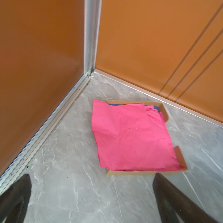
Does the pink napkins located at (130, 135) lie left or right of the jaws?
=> right
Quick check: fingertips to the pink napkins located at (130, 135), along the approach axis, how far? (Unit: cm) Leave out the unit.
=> 24.3
